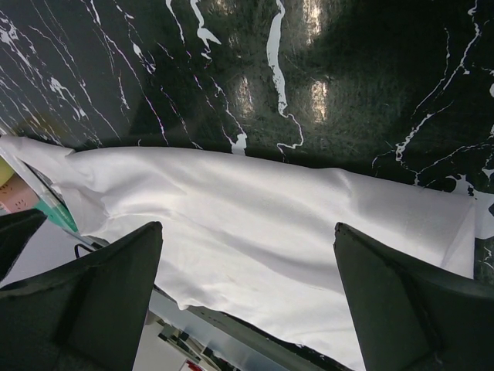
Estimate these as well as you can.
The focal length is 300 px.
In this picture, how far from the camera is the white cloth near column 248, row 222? about 9.2 inches
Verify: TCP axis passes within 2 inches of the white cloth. nope
